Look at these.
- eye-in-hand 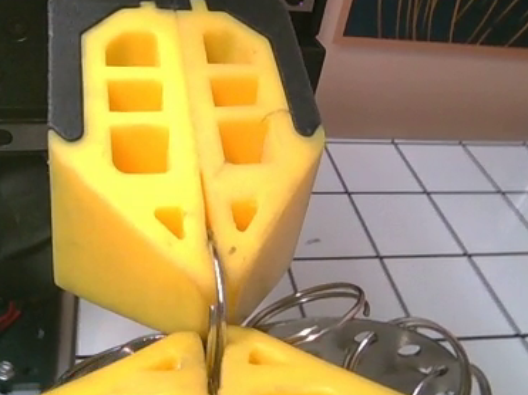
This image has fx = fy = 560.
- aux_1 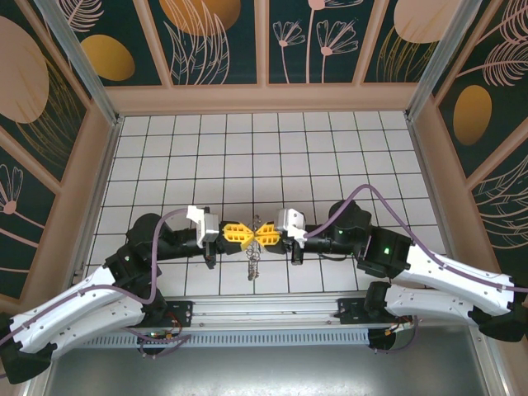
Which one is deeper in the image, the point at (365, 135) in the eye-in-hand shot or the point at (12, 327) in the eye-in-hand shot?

point at (365, 135) in the eye-in-hand shot

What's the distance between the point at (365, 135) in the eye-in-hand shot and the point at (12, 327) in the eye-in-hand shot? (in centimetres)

56.4

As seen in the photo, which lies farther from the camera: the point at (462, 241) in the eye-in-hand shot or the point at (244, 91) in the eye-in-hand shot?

point at (462, 241) in the eye-in-hand shot

